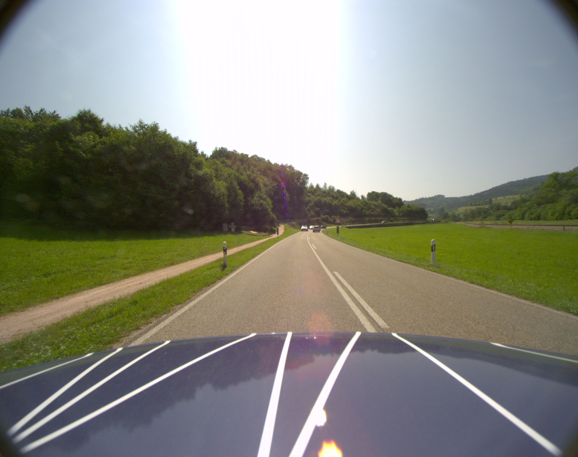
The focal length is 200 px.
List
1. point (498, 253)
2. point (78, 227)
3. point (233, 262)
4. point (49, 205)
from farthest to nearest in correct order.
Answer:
point (49, 205)
point (78, 227)
point (498, 253)
point (233, 262)

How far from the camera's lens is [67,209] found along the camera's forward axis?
86.8ft

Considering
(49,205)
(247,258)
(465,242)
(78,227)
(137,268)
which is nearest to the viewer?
(137,268)

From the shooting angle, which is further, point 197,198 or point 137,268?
point 197,198

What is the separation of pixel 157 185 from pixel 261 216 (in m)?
20.7

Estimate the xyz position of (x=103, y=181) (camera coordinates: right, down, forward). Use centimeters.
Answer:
(-2139, -564, 2331)

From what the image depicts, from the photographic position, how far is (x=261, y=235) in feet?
128

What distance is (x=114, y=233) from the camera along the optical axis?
73.6ft

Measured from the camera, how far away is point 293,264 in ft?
30.6

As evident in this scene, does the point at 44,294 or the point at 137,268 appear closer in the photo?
the point at 44,294

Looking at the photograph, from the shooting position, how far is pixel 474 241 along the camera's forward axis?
20450 mm

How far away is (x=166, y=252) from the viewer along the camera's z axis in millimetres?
12732

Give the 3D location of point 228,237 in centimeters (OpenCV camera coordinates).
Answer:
(-921, 94, 3020)

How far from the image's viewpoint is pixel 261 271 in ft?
26.3

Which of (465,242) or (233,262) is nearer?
(233,262)

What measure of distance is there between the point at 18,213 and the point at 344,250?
1513 inches

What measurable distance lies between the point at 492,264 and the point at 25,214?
149ft

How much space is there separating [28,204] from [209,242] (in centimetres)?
2596

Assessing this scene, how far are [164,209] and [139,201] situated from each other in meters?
2.72

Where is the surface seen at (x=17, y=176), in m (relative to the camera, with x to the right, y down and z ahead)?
(-34.21, -6.81, 25.44)

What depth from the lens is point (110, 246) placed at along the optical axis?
1545 cm

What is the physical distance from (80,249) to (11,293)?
34.2 feet

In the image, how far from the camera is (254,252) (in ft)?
45.2
